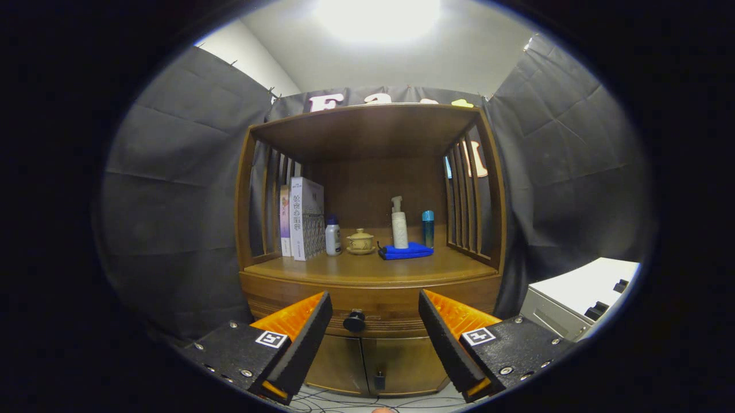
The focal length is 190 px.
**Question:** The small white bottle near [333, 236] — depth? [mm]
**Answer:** 522 mm or so.

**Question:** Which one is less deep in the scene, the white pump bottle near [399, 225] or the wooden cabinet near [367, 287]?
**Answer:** Looks like the wooden cabinet.

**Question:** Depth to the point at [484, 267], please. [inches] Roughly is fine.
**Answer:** Close to 12 in.

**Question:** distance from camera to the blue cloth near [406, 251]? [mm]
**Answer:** Its depth is about 475 mm.

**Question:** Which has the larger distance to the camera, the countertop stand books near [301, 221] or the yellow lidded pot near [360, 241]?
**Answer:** Looks like the yellow lidded pot.

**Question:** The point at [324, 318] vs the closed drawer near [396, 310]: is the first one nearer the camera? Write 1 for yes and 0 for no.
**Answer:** 1

